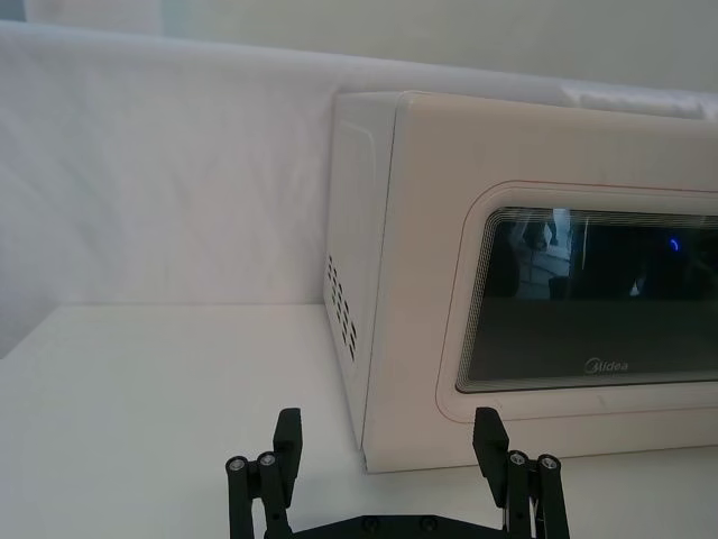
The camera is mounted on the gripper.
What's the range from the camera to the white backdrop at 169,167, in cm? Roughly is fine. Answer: 48 centimeters
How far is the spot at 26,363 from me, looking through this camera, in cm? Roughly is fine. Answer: 41 centimeters
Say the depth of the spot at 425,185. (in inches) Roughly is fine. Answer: 9 inches
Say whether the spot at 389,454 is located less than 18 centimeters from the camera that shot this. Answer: No
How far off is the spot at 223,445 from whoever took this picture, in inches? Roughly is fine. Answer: 14 inches
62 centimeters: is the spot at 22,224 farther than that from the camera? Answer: No
